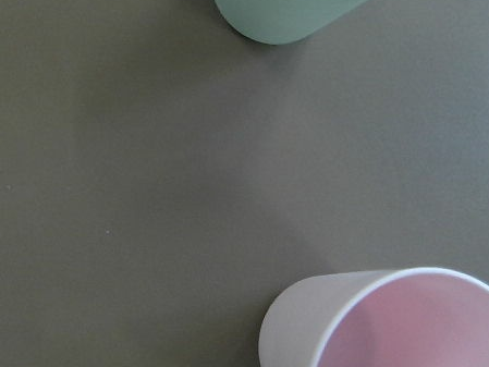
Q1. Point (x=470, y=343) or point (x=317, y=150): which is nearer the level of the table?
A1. point (x=317, y=150)

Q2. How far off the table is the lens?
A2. 21.8 centimetres

